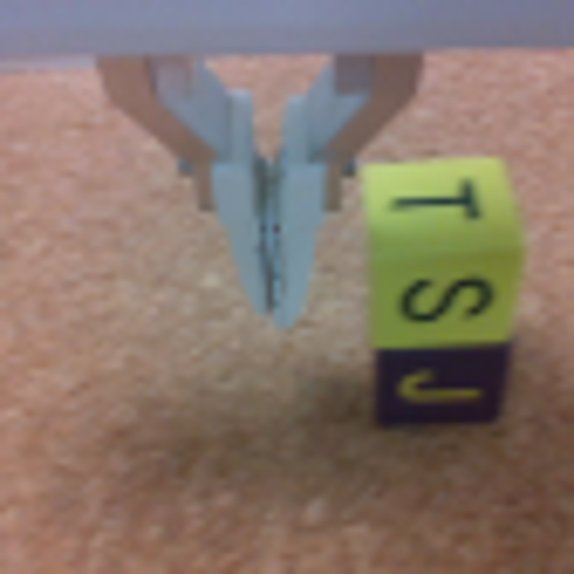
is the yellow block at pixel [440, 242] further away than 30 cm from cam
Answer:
no
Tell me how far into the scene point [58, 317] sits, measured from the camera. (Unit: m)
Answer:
about 0.264 m
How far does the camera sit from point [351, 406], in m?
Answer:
about 0.227 m
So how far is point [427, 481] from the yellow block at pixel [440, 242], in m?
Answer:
about 0.073 m
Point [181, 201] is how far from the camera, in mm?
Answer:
about 302 mm
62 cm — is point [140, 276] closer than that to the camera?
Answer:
yes
